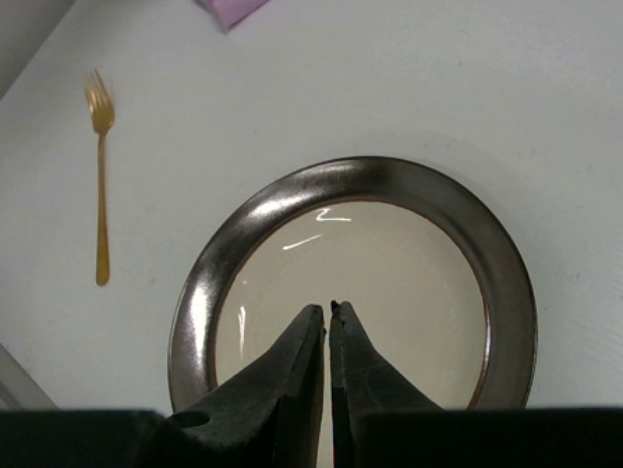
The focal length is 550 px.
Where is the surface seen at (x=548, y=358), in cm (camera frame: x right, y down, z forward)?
(12.7, 6.7, 28.6)

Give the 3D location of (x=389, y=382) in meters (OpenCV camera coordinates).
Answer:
(0.013, 0.025, 0.090)

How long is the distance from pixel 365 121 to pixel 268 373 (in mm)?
318

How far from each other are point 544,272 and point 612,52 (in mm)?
146

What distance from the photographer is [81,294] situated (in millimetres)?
449

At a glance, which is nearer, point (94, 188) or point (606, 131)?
point (606, 131)

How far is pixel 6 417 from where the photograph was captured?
0.115 feet

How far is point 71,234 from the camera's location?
18.90 inches

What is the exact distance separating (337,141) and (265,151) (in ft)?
0.197

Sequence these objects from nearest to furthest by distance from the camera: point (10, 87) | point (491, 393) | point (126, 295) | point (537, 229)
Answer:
point (491, 393) → point (537, 229) → point (126, 295) → point (10, 87)

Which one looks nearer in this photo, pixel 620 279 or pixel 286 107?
pixel 620 279

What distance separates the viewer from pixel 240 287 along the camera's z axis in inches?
14.74

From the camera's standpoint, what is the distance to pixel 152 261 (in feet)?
1.413

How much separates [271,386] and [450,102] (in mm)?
316

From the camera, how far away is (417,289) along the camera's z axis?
33.0 cm

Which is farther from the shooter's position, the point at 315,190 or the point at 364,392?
the point at 315,190

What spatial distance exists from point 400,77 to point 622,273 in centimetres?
20.1

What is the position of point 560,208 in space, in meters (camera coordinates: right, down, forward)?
(0.143, -0.015, 0.307)

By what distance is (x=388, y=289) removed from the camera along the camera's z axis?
339mm

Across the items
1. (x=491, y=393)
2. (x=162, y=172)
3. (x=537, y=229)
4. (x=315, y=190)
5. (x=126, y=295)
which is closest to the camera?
(x=491, y=393)

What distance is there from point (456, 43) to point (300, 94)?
4.79 inches

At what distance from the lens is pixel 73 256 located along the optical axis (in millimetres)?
470

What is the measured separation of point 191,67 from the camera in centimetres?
49.6
